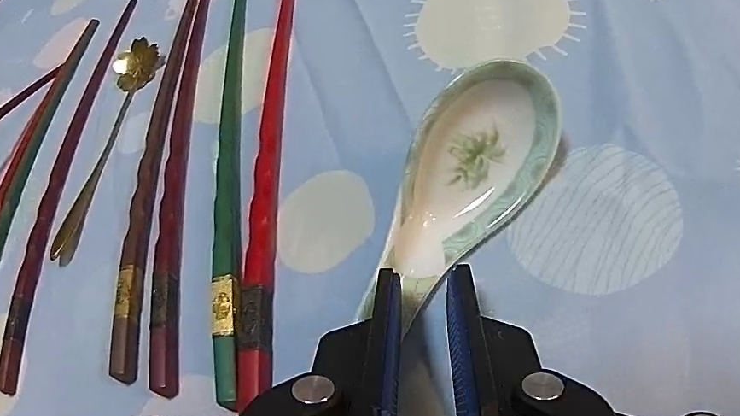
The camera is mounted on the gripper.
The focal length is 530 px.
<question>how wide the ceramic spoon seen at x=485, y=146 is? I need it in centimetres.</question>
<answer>The ceramic spoon seen at x=485, y=146: about 3.5 centimetres.</answer>
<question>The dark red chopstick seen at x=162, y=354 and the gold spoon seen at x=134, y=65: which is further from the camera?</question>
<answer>The gold spoon is farther.</answer>
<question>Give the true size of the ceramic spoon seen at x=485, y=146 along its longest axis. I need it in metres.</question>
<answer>It's 0.070 metres long.</answer>
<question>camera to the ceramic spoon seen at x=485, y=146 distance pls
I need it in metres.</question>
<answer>Its depth is about 0.150 metres.</answer>
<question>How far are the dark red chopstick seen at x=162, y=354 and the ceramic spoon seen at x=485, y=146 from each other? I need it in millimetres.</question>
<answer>Somewhere around 113 millimetres.</answer>
